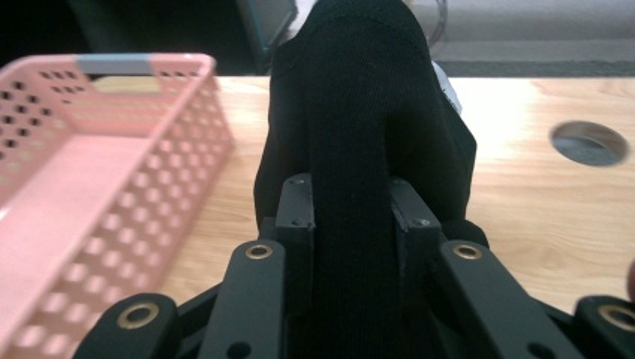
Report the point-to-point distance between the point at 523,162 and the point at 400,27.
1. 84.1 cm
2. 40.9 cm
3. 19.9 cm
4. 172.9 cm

3. 19.9 cm

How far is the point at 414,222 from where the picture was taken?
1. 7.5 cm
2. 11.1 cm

1. 7.5 cm

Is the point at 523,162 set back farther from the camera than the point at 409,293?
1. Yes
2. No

1. Yes

